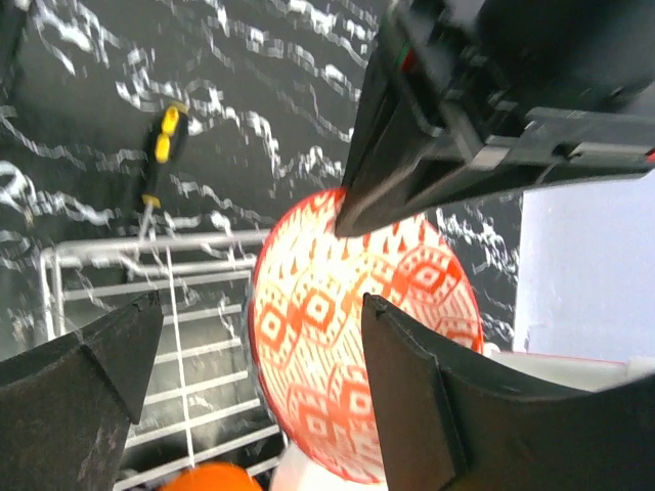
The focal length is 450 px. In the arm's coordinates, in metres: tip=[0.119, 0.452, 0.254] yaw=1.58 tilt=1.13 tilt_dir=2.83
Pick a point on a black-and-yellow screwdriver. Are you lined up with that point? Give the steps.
Black-and-yellow screwdriver: at (167, 138)
Where the gripper would land if lowered straight down: (98, 314)
Gap right in the image ≈ 0.037 m
Gap up in the image ≈ 0.138 m
Image right, in the arm's axes = (cos(yaw), sin(yaw)) = (cos(1.58), sin(1.58)) = (-0.009, 1.000)
Image up, in the arm's axes = (-sin(yaw), cos(yaw)) = (-1.000, -0.009)
Move = gap right × image right + gap up × image up = 0.037 × (-0.009, 1.000) + 0.138 × (-1.000, -0.009) = (-0.138, 0.036) m
New position = tip + move = (0.119, 0.452) + (-0.138, 0.036) = (-0.019, 0.488) m
Distance to move = √((-0.138)² + 0.036²) = 0.143 m
Lined up (within 0.02 m)? 0.143 ≥ 0.02, so no
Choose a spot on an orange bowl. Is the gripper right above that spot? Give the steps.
Orange bowl: at (317, 270)
Where the gripper would land if lowered straight down: (98, 314)
Gap right in the image ≈ 0.051 m
Gap up in the image ≈ 0.017 m
Image right, in the arm's axes = (cos(yaw), sin(yaw)) = (cos(1.58), sin(1.58)) = (-0.009, 1.000)
Image up, in the arm's axes = (-sin(yaw), cos(yaw)) = (-1.000, -0.009)
Move = gap right × image right + gap up × image up = 0.051 × (-0.009, 1.000) + 0.017 × (-1.000, -0.009) = (-0.017, 0.051) m
New position = tip + move = (0.119, 0.452) + (-0.017, 0.051) = (0.102, 0.503) m
Distance to move = √((-0.017)² + 0.051²) = 0.054 m
Lined up (within 0.02 m)? 0.054 ≥ 0.02, so no
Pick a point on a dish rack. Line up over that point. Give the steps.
Dish rack: at (194, 266)
Where the gripper would land if lowered straight down: (98, 314)
Gap right in the image ≈ 0.076 m
Gap up in the image ≈ 0.041 m
Image right, in the arm's axes = (cos(yaw), sin(yaw)) = (cos(1.58), sin(1.58)) = (-0.009, 1.000)
Image up, in the arm's axes = (-sin(yaw), cos(yaw)) = (-1.000, -0.009)
Move = gap right × image right + gap up × image up = 0.076 × (-0.009, 1.000) + 0.041 × (-1.000, -0.009) = (-0.042, 0.076) m
New position = tip + move = (0.119, 0.452) + (-0.042, 0.076) = (0.077, 0.528) m
Distance to move = √((-0.042)² + 0.076²) = 0.087 m
Lined up already (within 0.02 m)? 0.087 ≥ 0.02, so no
